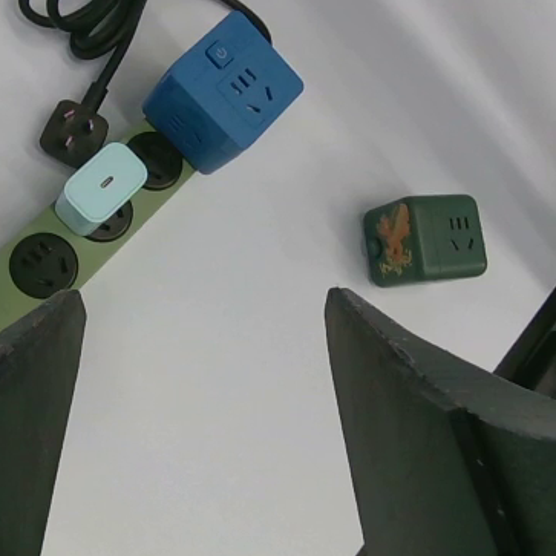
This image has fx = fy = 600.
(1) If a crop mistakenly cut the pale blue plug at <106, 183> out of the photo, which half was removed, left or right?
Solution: left
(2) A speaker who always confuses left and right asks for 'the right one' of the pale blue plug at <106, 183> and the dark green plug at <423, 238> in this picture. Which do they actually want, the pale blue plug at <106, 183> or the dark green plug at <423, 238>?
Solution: the pale blue plug
